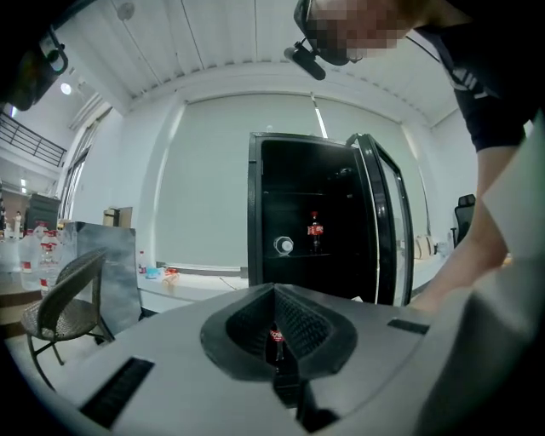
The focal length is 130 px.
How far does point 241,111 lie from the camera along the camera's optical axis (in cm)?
129.4

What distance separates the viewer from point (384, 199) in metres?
0.292

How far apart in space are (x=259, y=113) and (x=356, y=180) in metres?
1.508

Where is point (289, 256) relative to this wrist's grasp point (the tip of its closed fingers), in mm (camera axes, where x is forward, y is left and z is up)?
(276, -50, -67)

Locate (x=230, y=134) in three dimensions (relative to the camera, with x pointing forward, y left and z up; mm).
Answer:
(1234, 438, 923)

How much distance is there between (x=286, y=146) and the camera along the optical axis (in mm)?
379

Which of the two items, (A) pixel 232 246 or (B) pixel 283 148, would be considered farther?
(A) pixel 232 246

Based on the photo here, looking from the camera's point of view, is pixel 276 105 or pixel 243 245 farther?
pixel 276 105

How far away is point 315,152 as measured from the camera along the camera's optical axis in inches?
15.42

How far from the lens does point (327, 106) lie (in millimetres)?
1342

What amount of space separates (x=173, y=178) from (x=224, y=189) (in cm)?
62.5

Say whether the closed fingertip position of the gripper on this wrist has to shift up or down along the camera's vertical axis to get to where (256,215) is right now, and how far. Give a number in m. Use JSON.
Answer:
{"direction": "up", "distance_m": 0.061}

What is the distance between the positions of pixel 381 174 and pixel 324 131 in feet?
4.384

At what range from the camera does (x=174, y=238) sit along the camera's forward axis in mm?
1049

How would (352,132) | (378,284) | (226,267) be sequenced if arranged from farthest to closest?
(352,132) → (226,267) → (378,284)

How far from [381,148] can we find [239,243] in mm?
1087

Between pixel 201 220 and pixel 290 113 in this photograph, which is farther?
pixel 290 113

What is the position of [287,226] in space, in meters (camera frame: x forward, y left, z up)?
(0.626, -0.084, -0.040)

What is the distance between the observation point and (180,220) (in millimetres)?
1076

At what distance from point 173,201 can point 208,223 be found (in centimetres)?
47.0

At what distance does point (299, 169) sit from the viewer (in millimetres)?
453

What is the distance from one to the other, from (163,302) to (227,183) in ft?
3.903

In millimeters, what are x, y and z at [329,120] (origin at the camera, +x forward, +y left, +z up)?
(1298, -747, 1224)

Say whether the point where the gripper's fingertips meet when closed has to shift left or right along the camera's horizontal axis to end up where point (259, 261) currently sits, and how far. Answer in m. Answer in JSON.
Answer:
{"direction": "left", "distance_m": 0.034}

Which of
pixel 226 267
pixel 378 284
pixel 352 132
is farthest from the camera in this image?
pixel 352 132

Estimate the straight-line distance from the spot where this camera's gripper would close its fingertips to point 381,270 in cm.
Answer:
37.0

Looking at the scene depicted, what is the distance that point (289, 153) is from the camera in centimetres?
39.9
